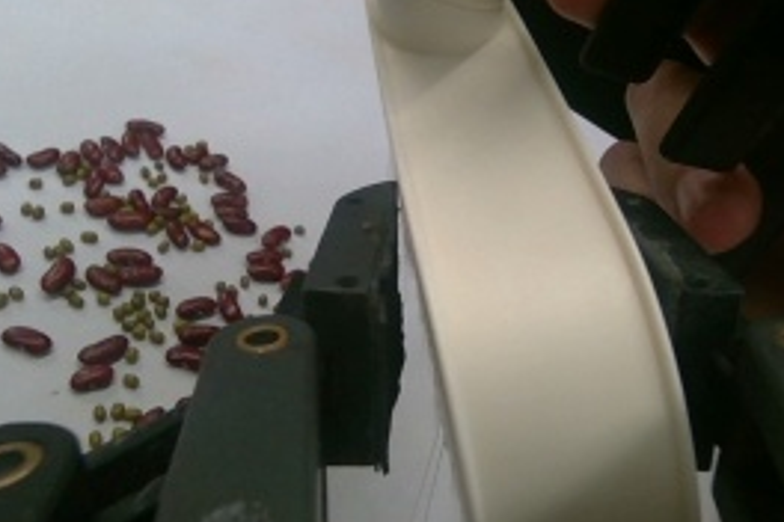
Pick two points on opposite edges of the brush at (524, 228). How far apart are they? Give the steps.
Real size ~ 2.6 cm
Opposite edges: (415, 251), (618, 209)
Size in pixels = sqrt((618 - 415)**2 + (251 - 209)**2) = 207 px
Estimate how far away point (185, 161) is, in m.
0.309
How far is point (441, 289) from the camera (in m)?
0.074
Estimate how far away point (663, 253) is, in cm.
8.6
